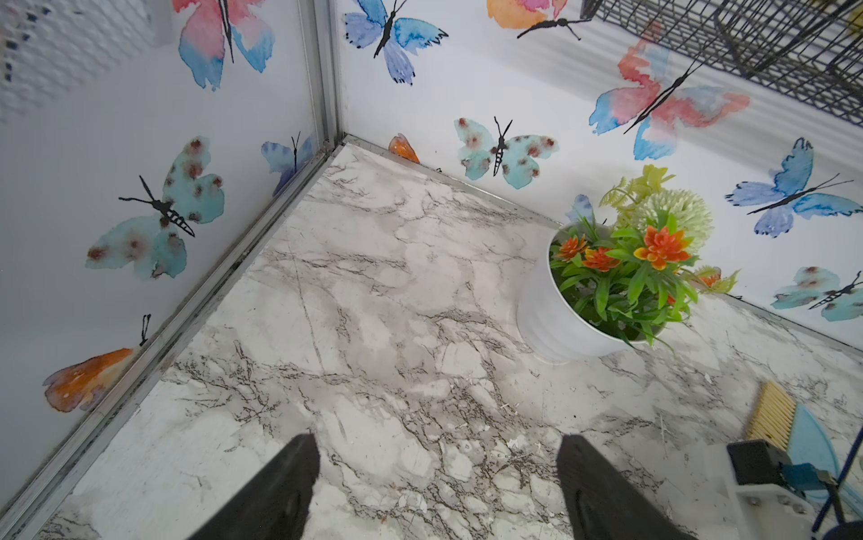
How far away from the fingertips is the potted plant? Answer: approximately 22.2 centimetres
